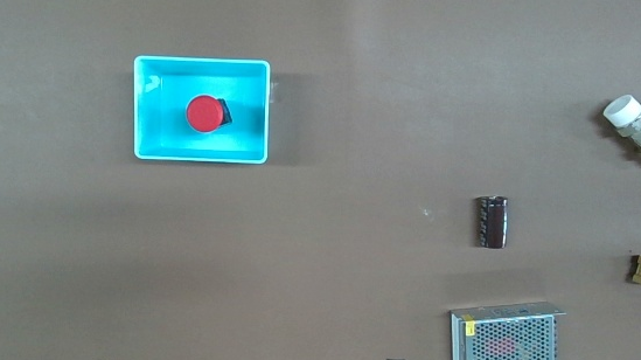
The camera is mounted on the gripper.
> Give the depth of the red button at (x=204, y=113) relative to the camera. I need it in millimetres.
Depth: 474 millimetres.
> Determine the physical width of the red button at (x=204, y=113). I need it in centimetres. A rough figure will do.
I'd say 4 centimetres.
